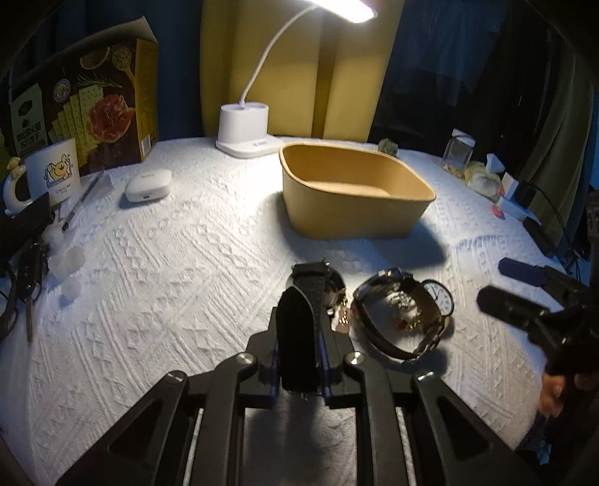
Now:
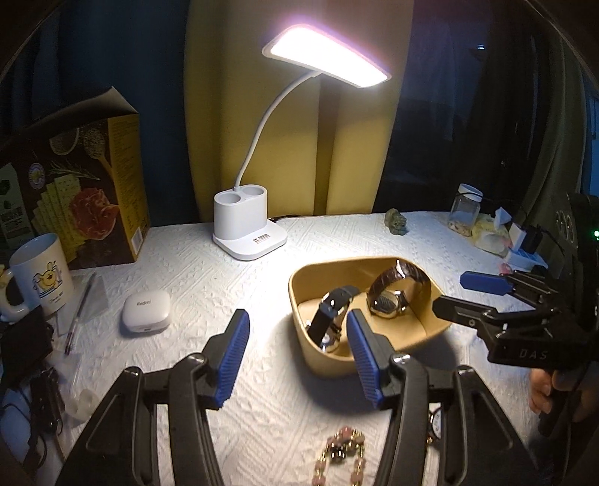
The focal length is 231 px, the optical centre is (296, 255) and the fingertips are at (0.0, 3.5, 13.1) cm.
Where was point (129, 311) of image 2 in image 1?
[132, 183]
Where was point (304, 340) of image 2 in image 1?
[290, 189]
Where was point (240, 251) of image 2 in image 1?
[239, 149]
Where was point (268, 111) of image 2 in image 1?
[273, 39]
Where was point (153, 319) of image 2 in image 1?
[154, 186]
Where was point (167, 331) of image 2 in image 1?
[164, 200]
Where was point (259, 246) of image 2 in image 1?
[257, 148]
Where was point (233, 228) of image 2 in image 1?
[235, 133]
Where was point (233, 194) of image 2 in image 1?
[238, 107]
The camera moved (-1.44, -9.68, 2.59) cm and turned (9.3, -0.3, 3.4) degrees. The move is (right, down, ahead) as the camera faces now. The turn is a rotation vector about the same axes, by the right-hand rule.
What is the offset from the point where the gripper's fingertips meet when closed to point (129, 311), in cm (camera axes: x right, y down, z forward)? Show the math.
In image 1: (132, 183)
Lens distortion: too large to triangulate
Estimated depth ≈ 19.2 cm
Right of the camera ≈ -17.7 cm
Down from the camera ≈ 6.0 cm
From the fingertips = (right, down, depth) - fingertips = (-17.7, 6.0, 19.2) - (0.0, 3.5, 13.1) = (-17.7, 2.5, 6.1) cm
Between the fingers? no
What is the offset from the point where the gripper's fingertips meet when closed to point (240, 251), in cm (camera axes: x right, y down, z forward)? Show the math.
In image 1: (239, 149)
Lens distortion: too large to triangulate
Estimated depth ≈ 31.6 cm
Right of the camera ≈ -7.9 cm
Down from the camera ≈ -0.5 cm
From the fingertips = (right, down, depth) - fingertips = (-7.9, -0.5, 31.6) - (0.0, 3.5, 13.1) = (-7.9, -4.0, 18.5) cm
Between the fingers? no
